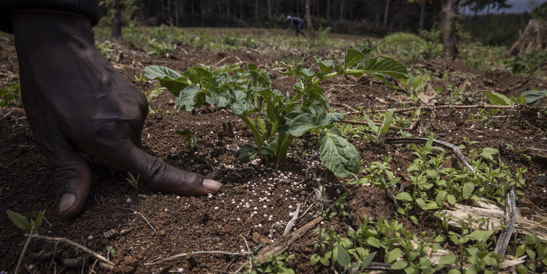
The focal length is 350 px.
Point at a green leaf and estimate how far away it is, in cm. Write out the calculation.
Location: (383, 68)
Edge pixels: (358, 65), (407, 71)
Span in pixels = √((407 - 358)² + (71 - 65)²) = 49 px
Real span ≈ 5.4 cm
Distance = focal length · real span / span in pixels = 350 · 5.4 / 49 = 38.6 cm
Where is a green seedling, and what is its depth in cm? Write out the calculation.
Location: (278, 105)
Edge pixels: (145, 74), (404, 78)
Span in pixels = √((404 - 145)² + (78 - 74)²) = 259 px
Real span ≈ 28.7 cm
Distance = focal length · real span / span in pixels = 350 · 28.7 / 259 = 38.8 cm
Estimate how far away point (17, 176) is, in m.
0.40
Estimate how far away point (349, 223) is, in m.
0.35
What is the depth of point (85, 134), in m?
0.35
